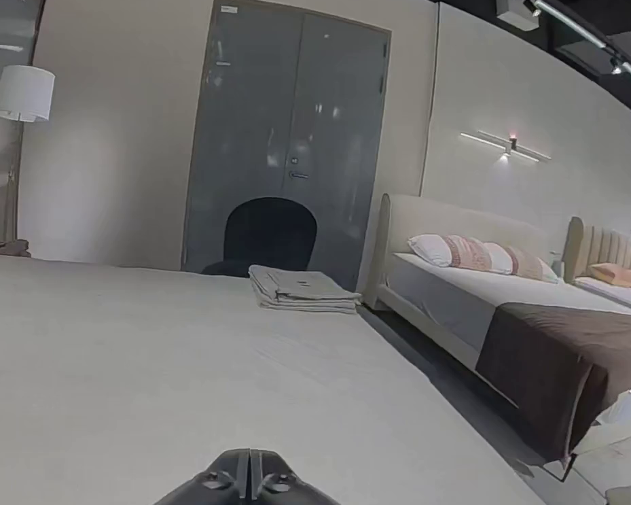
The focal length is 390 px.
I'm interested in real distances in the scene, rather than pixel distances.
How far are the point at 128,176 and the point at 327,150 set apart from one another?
1.533m

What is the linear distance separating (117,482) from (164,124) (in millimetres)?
2733

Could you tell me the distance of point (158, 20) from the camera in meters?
2.457

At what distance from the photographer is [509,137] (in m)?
3.364

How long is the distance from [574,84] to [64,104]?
4971mm

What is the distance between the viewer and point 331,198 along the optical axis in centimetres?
306.5

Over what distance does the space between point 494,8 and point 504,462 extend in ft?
13.522

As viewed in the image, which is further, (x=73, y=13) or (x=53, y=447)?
(x=73, y=13)

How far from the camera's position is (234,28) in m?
2.624

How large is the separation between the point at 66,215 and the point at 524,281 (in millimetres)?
3453

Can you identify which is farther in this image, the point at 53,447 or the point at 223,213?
the point at 223,213

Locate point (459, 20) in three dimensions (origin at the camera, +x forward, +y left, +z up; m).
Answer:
(3.045, -1.378, 2.135)

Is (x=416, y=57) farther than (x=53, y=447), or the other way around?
(x=416, y=57)

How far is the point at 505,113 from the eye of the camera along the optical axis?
130.39 inches

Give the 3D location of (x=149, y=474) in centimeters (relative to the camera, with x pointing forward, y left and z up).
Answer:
(36.1, 18.4, -25.3)

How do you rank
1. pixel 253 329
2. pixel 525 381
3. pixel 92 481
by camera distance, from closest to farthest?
1. pixel 92 481
2. pixel 253 329
3. pixel 525 381

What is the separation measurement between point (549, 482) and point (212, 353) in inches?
55.31

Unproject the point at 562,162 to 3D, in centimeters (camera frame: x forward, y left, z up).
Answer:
(358.4, -265.0, 99.5)

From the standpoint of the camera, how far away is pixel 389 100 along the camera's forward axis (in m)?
3.031

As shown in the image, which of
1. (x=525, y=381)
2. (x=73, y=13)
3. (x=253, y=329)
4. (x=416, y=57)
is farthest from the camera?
(x=416, y=57)

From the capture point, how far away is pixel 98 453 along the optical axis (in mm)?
370

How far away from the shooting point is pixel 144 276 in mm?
1172

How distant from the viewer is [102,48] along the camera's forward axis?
2379 mm
